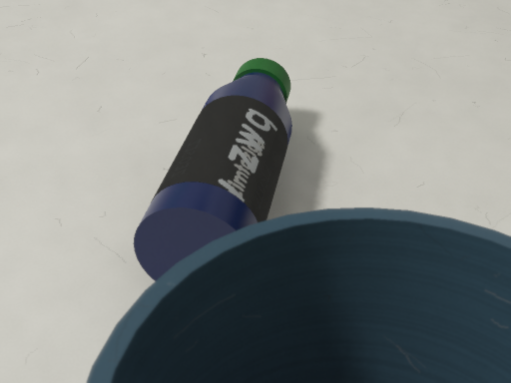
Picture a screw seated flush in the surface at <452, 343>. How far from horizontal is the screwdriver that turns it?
approximately 0°

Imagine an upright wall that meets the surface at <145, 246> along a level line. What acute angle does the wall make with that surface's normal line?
approximately 90°

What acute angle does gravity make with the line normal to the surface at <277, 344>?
approximately 90°

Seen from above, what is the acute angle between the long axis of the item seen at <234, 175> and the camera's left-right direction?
approximately 79°

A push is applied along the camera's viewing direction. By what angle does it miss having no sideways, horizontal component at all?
approximately 53°

